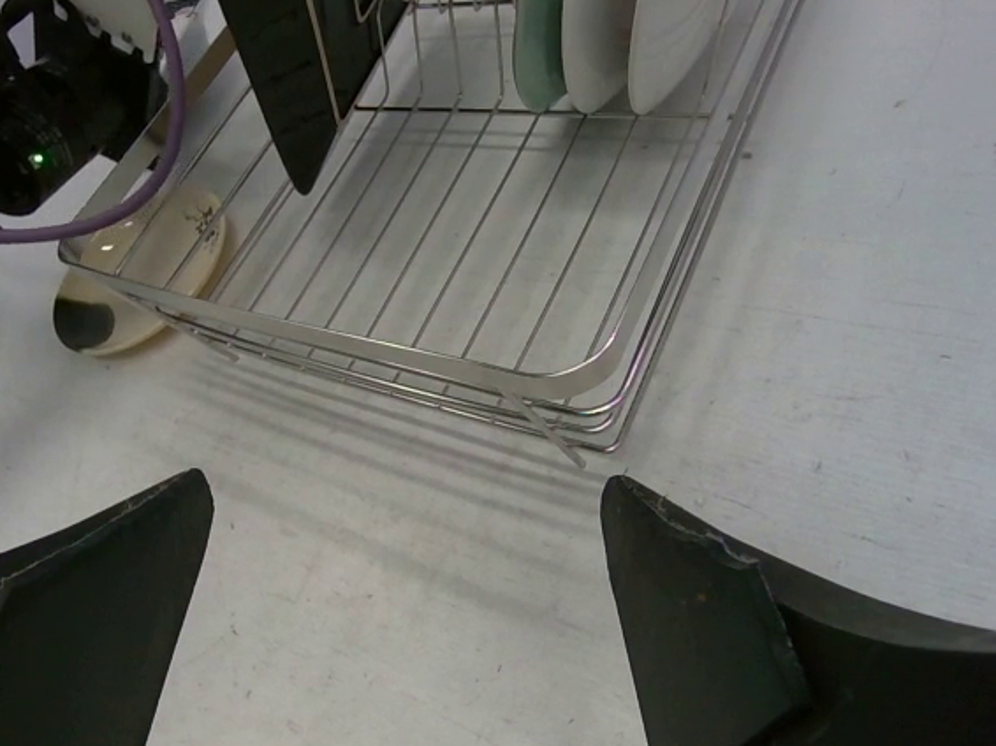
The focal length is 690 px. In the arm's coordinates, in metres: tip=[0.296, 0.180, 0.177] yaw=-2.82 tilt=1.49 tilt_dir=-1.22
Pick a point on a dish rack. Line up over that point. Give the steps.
Dish rack: at (486, 259)
Going straight down, the gripper lands at: (569, 666)
Offset right in the image ≈ -0.021 m
Offset up in the image ≈ 0.225 m
Image right, in the arm's axes = (cos(yaw), sin(yaw)) = (cos(-2.82), sin(-2.82)) = (-0.949, -0.316)
Image up, in the arm's axes = (-sin(yaw), cos(yaw)) = (0.316, -0.949)
Move = offset right · image right + offset up · image up = -0.021 · (-0.949, -0.316) + 0.225 · (0.316, -0.949) = (0.091, -0.207) m
New position = tip + move = (0.296, 0.180) + (0.091, -0.207) = (0.387, -0.027) m
Length of the move = √(0.091² + (-0.207)²) = 0.226 m
Lined up before moving (within 0.02 m)? 0.226 ≥ 0.02, so no
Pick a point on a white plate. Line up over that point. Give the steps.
White plate: at (676, 13)
Going straight down, the gripper lands at: (569, 666)
Offset right in the image ≈ 0.097 m
Offset up in the image ≈ 0.240 m
Image right, in the arm's axes = (cos(yaw), sin(yaw)) = (cos(-2.82), sin(-2.82)) = (-0.949, -0.316)
Image up, in the arm's axes = (-sin(yaw), cos(yaw)) = (0.316, -0.949)
Move = offset right · image right + offset up · image up = 0.097 · (-0.949, -0.316) + 0.240 · (0.316, -0.949) = (-0.016, -0.258) m
New position = tip + move = (0.296, 0.180) + (-0.016, -0.258) = (0.280, -0.078) m
Length of the move = √((-0.016)² + (-0.258)²) = 0.258 m
Lined up before moving (within 0.02 m)? 0.258 ≥ 0.02, so no
